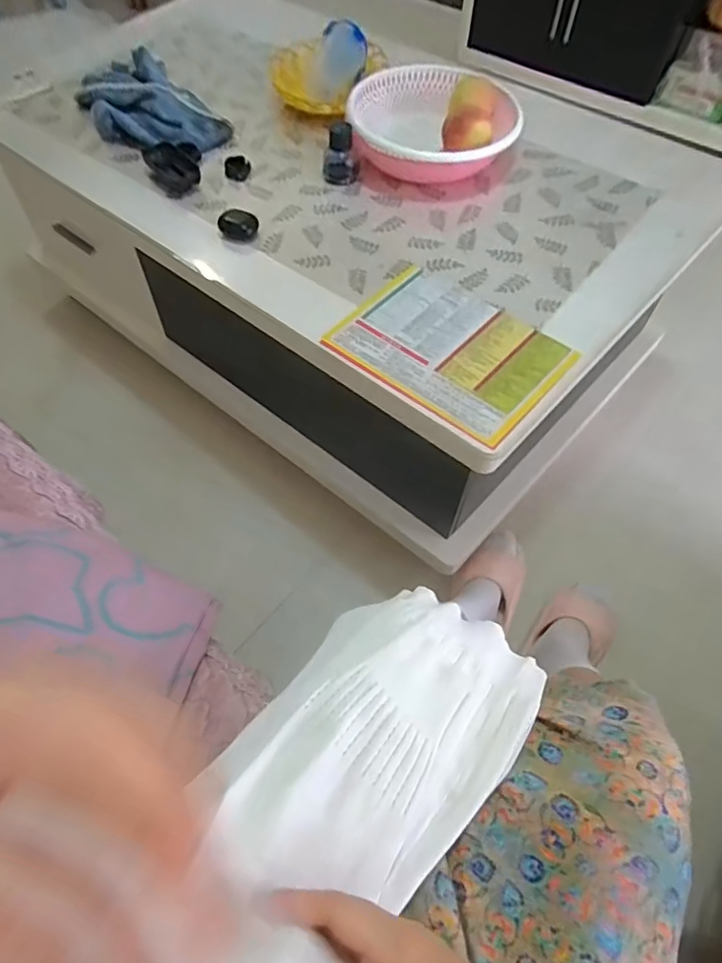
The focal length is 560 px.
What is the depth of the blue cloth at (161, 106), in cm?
94.8
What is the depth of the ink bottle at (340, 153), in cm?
86.3
